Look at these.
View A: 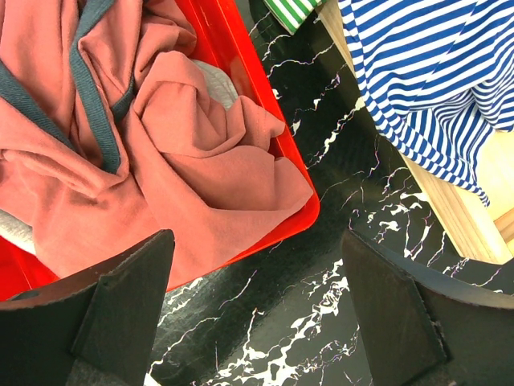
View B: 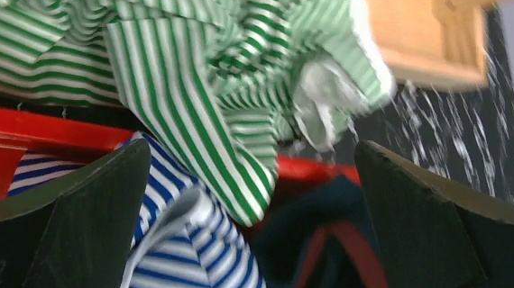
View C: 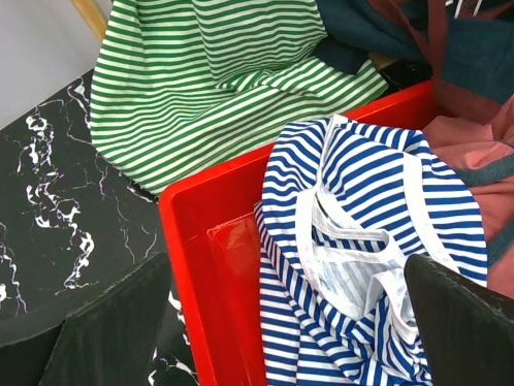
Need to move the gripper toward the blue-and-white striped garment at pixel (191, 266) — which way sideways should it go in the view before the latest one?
Left.
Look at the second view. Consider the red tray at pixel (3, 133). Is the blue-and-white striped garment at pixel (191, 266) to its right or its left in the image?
Right.
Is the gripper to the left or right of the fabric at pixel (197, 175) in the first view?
Right.
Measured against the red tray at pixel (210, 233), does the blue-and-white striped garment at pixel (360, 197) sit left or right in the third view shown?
Right.
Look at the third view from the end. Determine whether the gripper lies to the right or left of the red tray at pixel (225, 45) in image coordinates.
Right.
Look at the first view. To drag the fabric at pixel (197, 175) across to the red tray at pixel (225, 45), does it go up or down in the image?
Up.
